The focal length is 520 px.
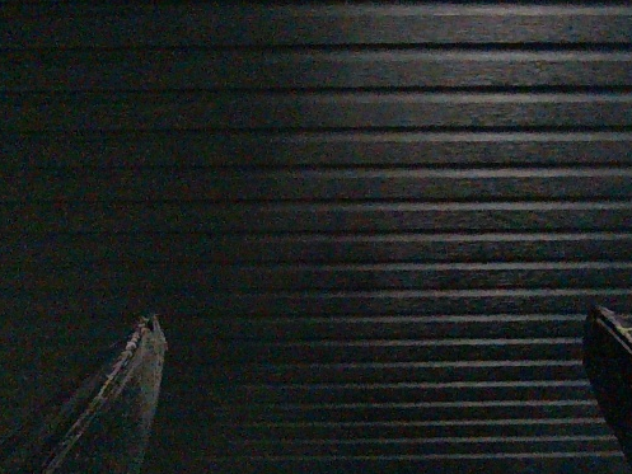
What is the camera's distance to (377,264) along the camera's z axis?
1.107 feet

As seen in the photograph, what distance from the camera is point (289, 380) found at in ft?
1.30

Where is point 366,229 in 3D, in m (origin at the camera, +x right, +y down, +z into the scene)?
(0.032, -0.005, 0.322)

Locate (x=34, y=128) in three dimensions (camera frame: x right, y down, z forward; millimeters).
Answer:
(-158, -61, 289)

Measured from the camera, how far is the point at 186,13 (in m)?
0.25

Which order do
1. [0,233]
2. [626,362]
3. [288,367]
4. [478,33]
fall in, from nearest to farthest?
[626,362] → [478,33] → [0,233] → [288,367]

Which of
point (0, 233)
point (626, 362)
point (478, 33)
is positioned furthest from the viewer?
point (0, 233)

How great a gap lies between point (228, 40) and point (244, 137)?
0.05 m

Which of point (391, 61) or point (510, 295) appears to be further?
point (510, 295)

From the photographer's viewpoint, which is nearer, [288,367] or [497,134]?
[497,134]

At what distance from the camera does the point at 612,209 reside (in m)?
0.31

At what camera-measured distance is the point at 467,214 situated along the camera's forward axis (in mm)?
316

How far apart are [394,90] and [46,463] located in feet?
0.82

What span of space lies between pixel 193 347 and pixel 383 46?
24.5 centimetres

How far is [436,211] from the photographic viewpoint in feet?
1.03

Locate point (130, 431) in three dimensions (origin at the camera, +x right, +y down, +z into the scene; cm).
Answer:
(-3.1, 3.3, 8.7)

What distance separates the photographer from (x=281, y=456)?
453 millimetres

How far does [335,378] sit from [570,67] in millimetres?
266

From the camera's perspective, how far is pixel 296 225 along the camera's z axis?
1.049 feet

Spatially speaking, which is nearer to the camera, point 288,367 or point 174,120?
point 174,120

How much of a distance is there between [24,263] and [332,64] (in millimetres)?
235

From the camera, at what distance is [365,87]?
0.899 ft

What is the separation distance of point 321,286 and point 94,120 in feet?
0.56
